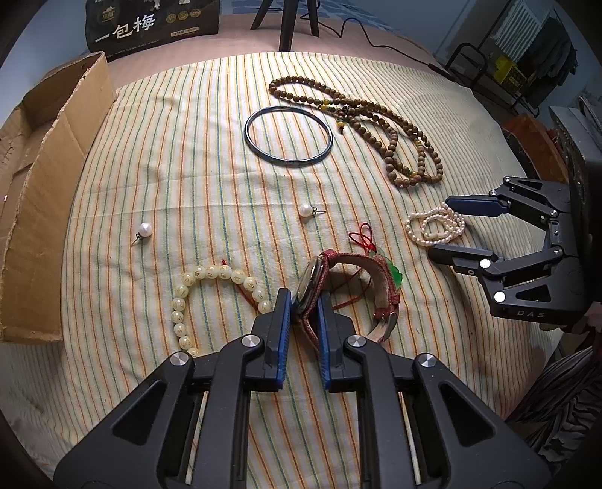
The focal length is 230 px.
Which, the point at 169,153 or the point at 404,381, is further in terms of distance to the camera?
the point at 169,153

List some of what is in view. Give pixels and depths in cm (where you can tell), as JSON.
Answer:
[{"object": "dark bangle", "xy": [287, 134]}, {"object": "open cardboard box", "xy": [41, 180]}, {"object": "brown bead necklace", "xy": [380, 120]}, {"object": "pale bead bracelet", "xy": [211, 285]}, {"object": "tripod", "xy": [285, 22]}, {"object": "red-strapped watch", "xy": [380, 278], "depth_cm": 12.2}]

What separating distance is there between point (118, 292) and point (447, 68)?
224.8 cm

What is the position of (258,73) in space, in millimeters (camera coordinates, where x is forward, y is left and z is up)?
(198, 45, 173)

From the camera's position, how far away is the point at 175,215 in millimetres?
129

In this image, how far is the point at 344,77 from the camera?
22.3 centimetres

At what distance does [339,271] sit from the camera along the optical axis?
5.36 inches

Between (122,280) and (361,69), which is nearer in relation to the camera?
(122,280)

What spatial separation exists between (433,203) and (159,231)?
0.207 meters

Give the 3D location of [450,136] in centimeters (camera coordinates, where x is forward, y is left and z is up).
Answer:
(22.5, -18.5, 12.6)

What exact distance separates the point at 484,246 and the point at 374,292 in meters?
0.138

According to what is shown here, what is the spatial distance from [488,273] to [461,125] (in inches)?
9.98

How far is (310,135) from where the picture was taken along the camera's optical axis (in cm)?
17.2

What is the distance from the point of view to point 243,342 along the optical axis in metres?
0.076

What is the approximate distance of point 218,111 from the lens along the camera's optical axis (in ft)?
0.550

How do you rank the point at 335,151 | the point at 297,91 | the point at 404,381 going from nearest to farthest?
1. the point at 404,381
2. the point at 335,151
3. the point at 297,91

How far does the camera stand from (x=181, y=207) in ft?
0.432

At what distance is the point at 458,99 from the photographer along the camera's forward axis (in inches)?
11.25
